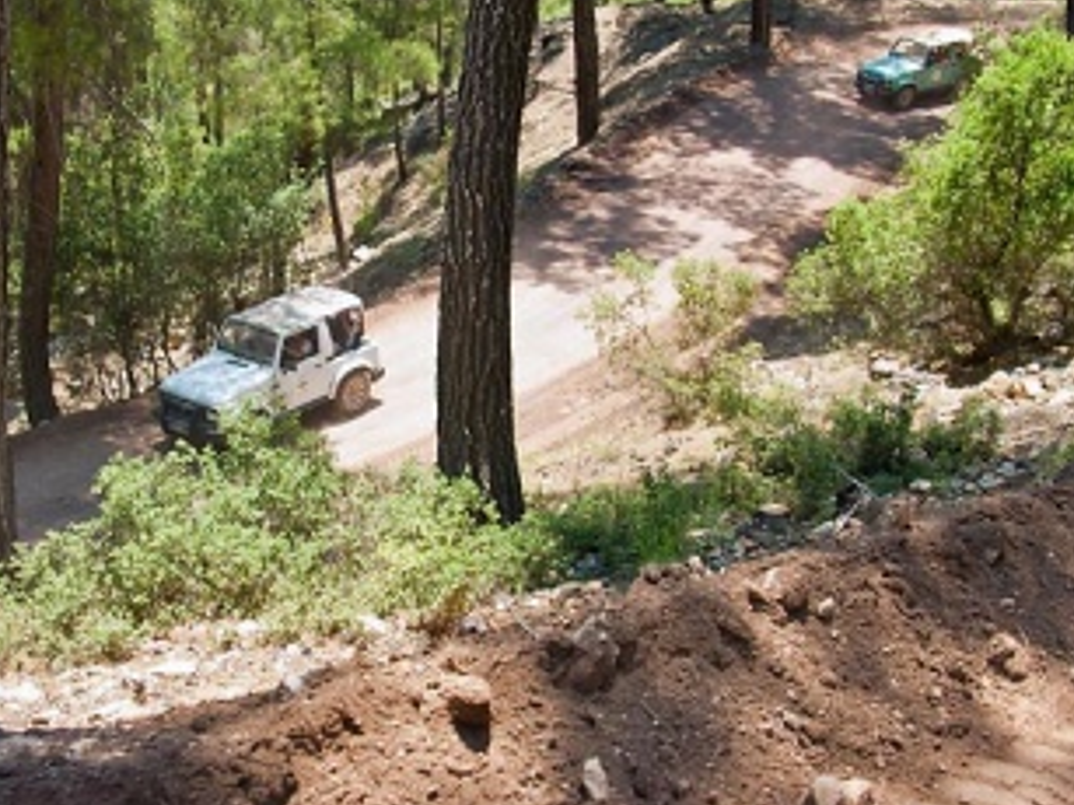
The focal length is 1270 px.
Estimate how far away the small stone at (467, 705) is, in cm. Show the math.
Edge pixels: (467, 675), (467, 728)
Actual size ≈ 18.2 cm
Size in pixels = 728 − 675 = 53 px
Distance = focal length × actual size ÷ size in pixels = 1270 × 18.2 ÷ 53 = 436.1 cm
